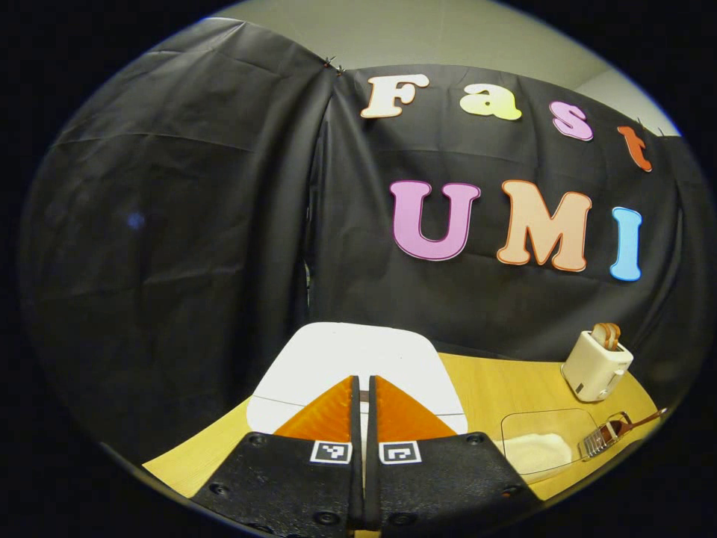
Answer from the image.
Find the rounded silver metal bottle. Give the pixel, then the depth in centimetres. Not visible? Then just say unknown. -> unknown
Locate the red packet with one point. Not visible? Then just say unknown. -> unknown
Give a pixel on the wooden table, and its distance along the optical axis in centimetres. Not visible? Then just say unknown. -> <508, 381>, 47.8 centimeters
